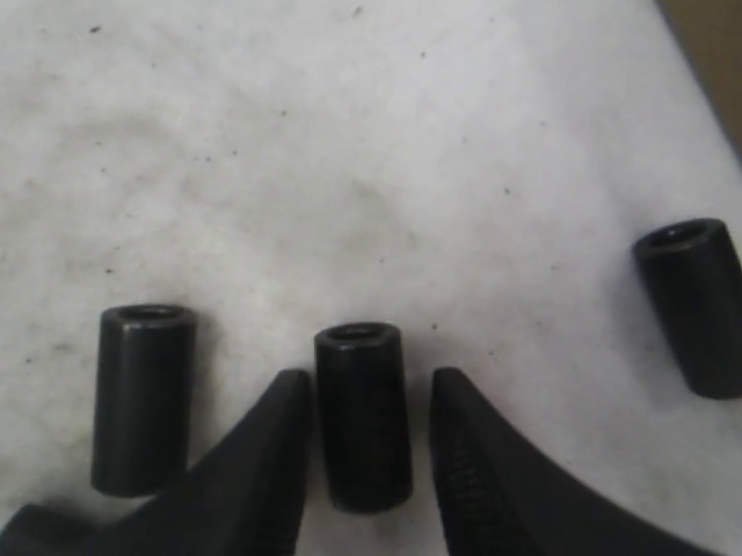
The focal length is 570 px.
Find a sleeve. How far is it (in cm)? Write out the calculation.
Location: (362, 440)
Edges: (355, 324), (372, 513)
Size in the image = √((372 - 355)² + (513 - 324)²) = 190 px
Actual size ≈ 3.6 cm
Depth = focal length × actual size / size in the image = 570 × 3.6 / 190 = 10.8 cm
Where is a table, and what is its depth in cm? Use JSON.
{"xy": [349, 139], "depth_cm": 11.9}
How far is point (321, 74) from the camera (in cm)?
11.8
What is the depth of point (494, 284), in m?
0.124
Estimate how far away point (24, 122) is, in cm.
11.5
